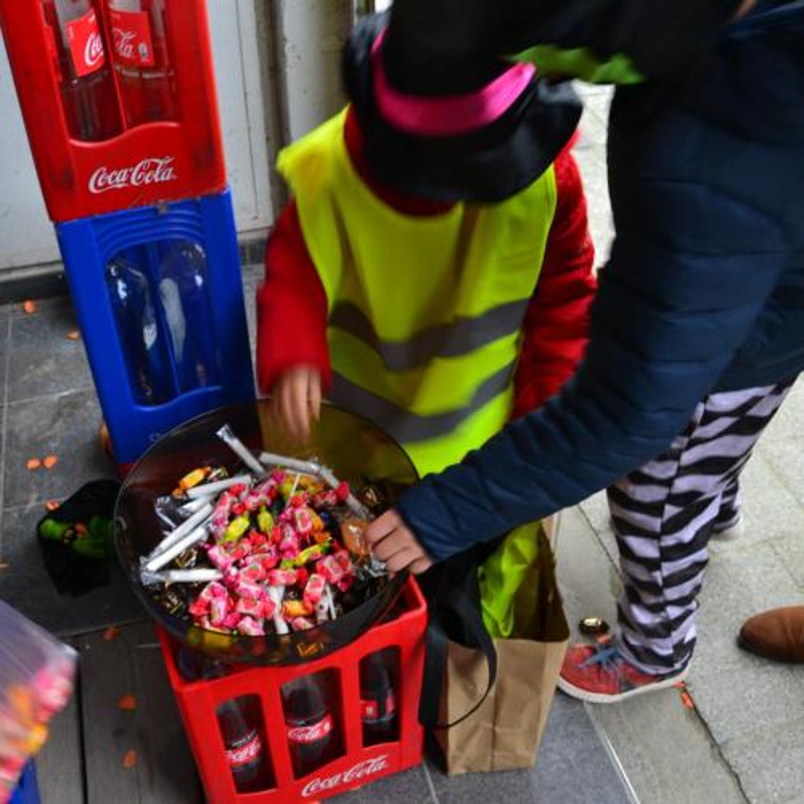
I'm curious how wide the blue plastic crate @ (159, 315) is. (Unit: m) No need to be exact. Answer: 0.3m
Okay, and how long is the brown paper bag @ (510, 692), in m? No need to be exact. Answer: 0.3m
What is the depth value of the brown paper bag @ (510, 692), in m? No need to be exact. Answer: 1.8m
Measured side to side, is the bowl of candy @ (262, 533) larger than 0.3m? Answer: Yes
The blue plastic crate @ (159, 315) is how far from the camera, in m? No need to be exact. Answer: 1.9m
